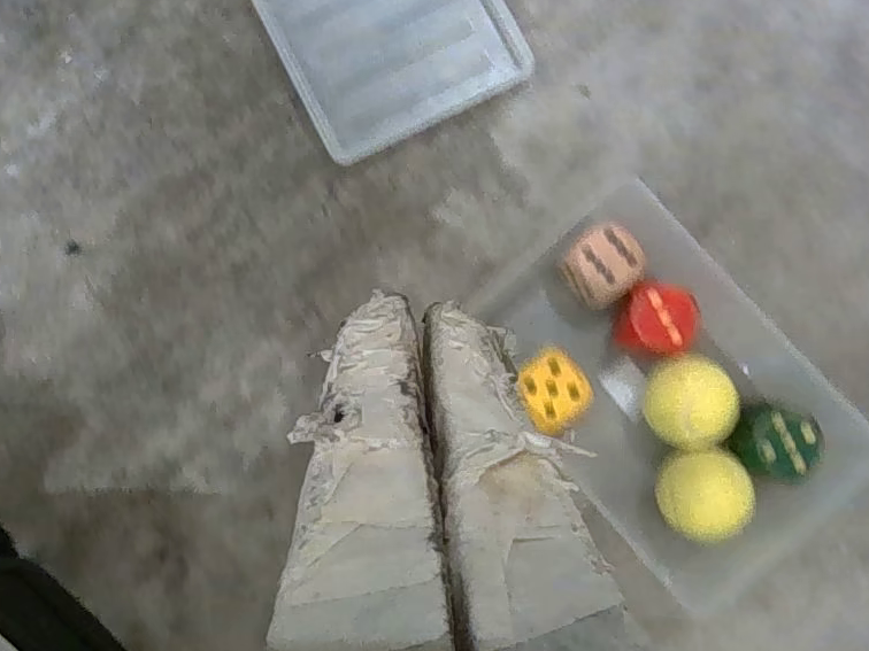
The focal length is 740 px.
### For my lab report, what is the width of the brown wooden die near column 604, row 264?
5.5 centimeters.

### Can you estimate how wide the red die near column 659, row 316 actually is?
5.5 centimeters.

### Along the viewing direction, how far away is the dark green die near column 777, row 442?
51.6 centimeters.

